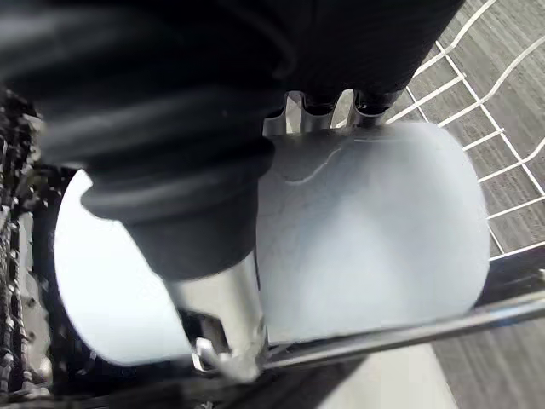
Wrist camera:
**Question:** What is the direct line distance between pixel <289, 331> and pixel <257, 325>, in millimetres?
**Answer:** Straight line: 18 mm.

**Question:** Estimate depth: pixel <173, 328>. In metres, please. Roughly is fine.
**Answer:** Roughly 0.09 m.

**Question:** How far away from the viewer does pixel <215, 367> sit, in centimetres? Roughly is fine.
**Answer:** 8 cm.

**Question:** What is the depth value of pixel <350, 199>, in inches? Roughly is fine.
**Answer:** Estimated at 3 in.

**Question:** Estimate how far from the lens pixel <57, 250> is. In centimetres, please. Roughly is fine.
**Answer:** Roughly 9 cm from the viewpoint.

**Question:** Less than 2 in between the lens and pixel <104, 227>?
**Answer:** No

